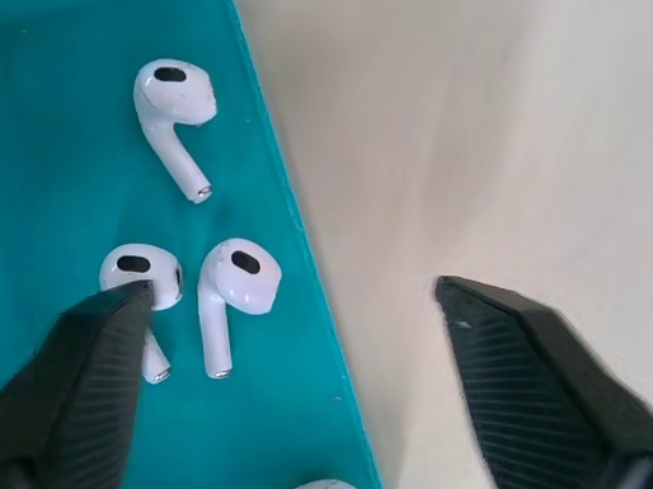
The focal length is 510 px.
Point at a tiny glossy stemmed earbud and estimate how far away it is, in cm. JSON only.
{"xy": [242, 276], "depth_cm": 13.4}
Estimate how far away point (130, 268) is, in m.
0.138
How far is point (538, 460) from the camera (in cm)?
6.9
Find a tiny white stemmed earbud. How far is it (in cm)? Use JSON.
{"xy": [173, 92], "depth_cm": 13.5}
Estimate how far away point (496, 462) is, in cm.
8.1
